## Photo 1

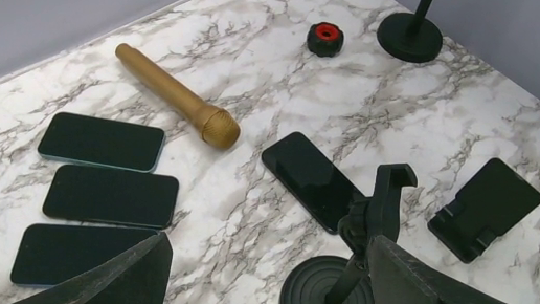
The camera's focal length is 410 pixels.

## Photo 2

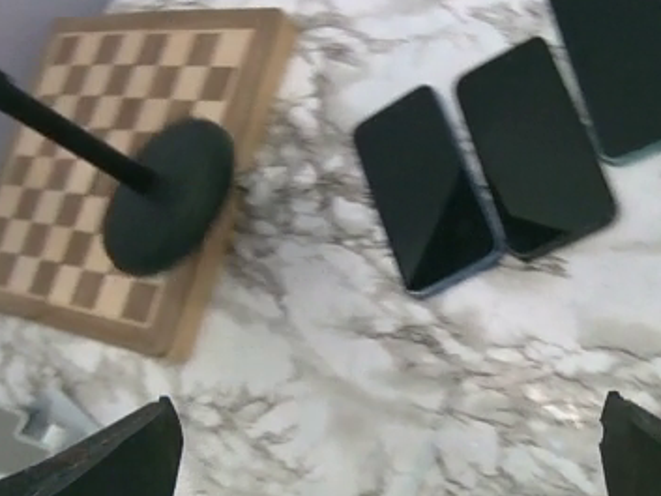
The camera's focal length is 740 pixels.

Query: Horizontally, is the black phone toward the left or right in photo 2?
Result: Right
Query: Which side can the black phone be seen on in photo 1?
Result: Left
